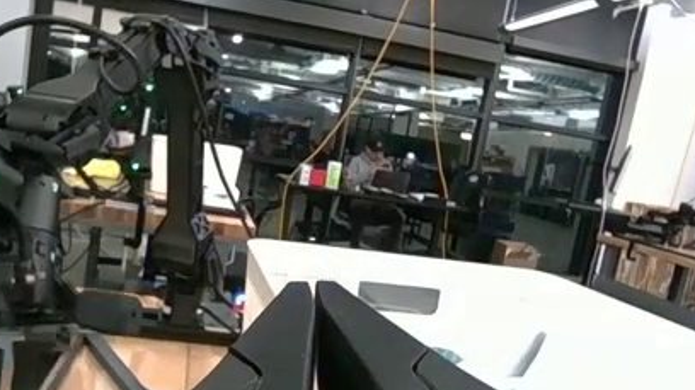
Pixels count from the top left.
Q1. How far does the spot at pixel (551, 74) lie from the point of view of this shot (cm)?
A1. That's 528.1 centimeters.

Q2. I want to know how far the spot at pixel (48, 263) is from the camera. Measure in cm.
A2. Roughly 38.3 centimeters from the viewpoint.

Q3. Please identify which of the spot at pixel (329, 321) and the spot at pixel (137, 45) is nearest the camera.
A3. The spot at pixel (329, 321) is nearer.

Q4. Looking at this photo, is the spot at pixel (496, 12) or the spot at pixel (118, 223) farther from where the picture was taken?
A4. The farther one is the spot at pixel (496, 12).

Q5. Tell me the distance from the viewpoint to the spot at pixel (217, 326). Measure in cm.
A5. It's roughly 76.5 centimeters from the lens.

